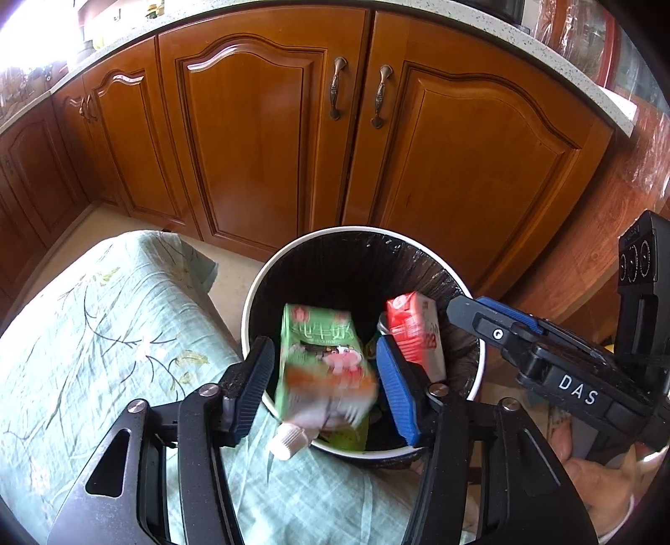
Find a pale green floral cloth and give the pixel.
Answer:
(96,336)

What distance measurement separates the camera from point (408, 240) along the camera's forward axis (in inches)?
9.48

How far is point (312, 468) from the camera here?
0.465 ft

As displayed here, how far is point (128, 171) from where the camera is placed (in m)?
0.65

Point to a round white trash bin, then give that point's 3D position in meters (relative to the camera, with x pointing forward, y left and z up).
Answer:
[253, 294], at (0.190, 0.051, -0.014)

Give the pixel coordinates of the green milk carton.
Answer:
(323, 361)

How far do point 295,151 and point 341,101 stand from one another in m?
0.14

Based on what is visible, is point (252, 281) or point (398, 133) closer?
point (398, 133)

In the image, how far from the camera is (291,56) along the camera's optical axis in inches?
11.95

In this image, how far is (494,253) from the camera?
468 millimetres

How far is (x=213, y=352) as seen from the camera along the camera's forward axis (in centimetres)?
19.1

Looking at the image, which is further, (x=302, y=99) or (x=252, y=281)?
(x=252, y=281)

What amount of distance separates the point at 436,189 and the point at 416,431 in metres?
0.45

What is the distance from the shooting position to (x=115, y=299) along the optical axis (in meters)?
0.20

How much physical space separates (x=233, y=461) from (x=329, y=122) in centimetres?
46.6

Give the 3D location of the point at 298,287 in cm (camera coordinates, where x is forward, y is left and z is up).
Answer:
(24.3, 2.3, -1.2)

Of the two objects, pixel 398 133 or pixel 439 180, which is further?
pixel 439 180

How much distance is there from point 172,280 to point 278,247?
0.47 meters

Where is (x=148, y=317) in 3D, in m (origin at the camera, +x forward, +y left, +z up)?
(0.196, 0.160, -0.039)

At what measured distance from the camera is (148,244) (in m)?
0.26
